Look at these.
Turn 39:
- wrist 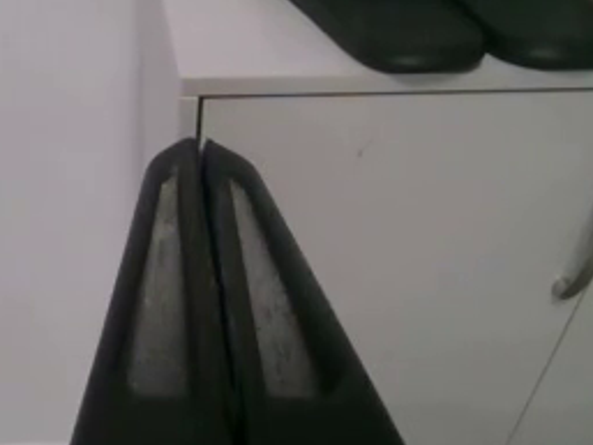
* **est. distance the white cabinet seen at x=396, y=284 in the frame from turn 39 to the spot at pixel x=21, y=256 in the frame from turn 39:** 0.395 m
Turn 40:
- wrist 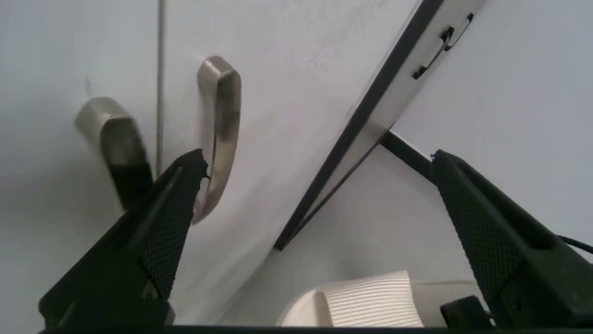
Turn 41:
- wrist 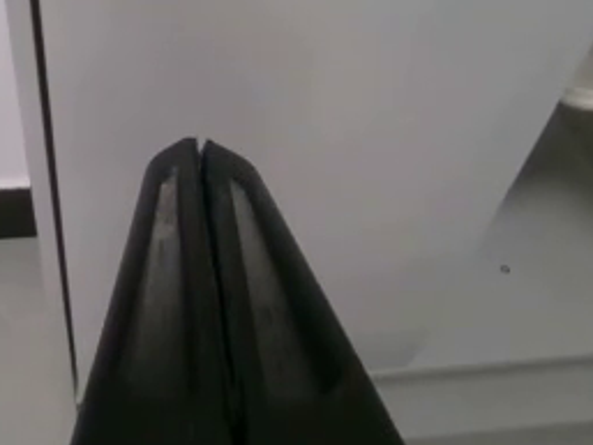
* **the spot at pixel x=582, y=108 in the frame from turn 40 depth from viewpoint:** 0.826 m
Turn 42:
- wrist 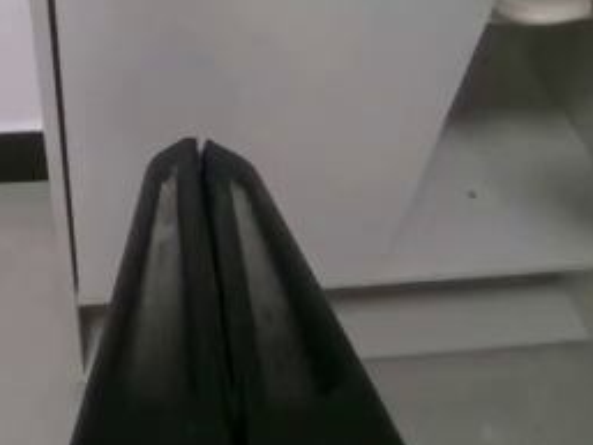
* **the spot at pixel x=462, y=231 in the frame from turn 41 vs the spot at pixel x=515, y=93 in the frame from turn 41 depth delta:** 0.073 m
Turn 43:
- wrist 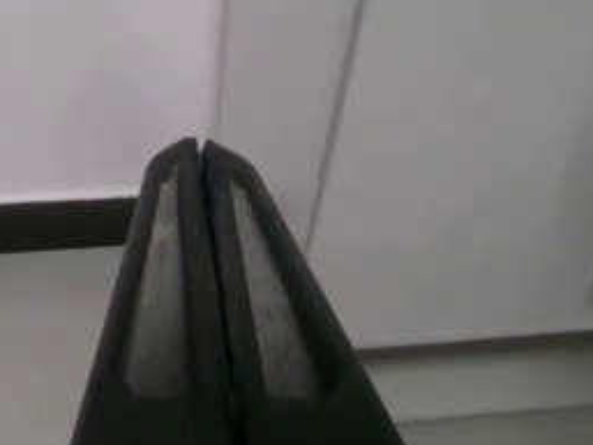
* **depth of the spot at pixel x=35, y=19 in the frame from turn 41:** 0.249 m
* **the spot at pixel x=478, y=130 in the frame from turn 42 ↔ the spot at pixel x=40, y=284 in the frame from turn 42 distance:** 0.421 m
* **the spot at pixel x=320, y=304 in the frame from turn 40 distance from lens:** 0.265 m
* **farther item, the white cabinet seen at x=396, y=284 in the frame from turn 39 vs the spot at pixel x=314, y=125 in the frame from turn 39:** The white cabinet seen at x=396, y=284 in the frame from turn 39
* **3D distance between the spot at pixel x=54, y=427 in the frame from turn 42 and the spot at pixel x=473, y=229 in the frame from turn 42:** 0.384 m
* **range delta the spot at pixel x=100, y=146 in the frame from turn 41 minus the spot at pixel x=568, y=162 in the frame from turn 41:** -0.376 m
